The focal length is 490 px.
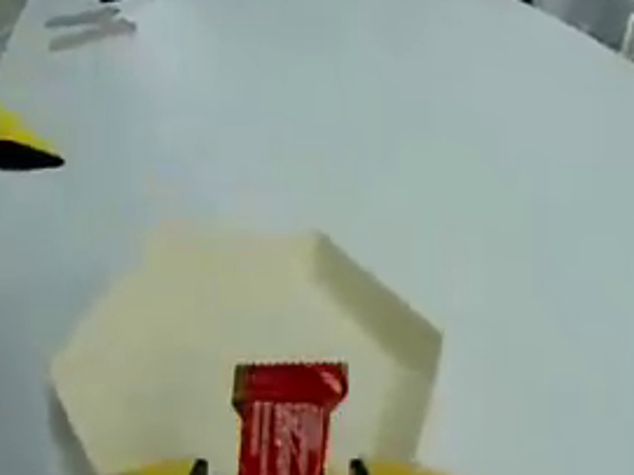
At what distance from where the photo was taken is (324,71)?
625 millimetres

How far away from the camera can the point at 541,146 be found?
0.525 meters

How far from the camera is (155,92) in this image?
1.828 feet

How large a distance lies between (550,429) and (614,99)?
63.5 centimetres

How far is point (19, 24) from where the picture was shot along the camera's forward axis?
815 mm

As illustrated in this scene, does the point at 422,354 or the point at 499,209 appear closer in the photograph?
the point at 422,354

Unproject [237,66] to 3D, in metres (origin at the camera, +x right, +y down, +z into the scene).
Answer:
(-0.103, -0.227, 0.621)

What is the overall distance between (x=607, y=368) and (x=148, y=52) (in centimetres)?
68.5

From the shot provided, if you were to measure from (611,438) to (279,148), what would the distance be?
0.380 metres

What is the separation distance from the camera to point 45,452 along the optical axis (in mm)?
231

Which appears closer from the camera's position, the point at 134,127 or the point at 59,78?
the point at 134,127

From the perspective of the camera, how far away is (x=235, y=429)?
0.254 m

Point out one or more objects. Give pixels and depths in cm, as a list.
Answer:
- single cream hexagonal container [223, 317]: 31.1 cm

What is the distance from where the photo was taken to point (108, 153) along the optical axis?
1.489ft

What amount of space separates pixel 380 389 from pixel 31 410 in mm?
212

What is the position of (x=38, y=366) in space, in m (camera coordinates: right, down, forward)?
(-0.177, 0.083, 0.272)

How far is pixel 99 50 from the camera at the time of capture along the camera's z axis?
673 millimetres

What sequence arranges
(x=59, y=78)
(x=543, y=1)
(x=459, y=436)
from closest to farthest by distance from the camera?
(x=459, y=436) → (x=59, y=78) → (x=543, y=1)
